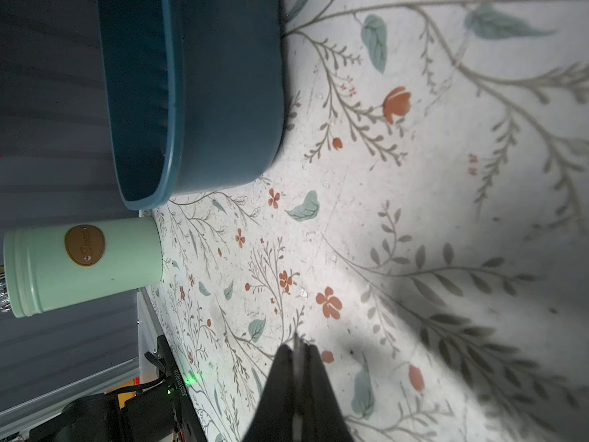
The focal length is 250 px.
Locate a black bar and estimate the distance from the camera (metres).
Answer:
(181, 384), 0.360 metres

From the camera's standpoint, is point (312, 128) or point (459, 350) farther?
point (312, 128)

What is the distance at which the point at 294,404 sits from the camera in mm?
73

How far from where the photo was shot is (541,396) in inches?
2.84

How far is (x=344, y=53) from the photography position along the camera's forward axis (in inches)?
4.34

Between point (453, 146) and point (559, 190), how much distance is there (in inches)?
1.16

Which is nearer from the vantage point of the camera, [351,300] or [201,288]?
[351,300]

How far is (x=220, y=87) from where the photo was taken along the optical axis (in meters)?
0.105

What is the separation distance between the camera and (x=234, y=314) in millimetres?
217

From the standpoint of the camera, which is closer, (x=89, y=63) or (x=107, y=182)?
(x=89, y=63)

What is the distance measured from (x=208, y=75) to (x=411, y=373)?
0.140m

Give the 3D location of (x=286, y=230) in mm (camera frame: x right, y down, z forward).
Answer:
(-5, 5, 153)

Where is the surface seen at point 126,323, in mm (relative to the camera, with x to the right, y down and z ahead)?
(-403, 231, 610)

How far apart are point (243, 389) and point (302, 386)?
0.571 ft

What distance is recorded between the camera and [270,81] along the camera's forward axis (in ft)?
0.406

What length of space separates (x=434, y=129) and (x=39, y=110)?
54.5 cm

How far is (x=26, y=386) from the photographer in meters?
0.527

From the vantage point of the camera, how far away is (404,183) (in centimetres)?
9.6

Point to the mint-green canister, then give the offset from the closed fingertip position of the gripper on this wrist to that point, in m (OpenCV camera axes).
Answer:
(118, 260), offset (-0.242, 0.001, 0.248)
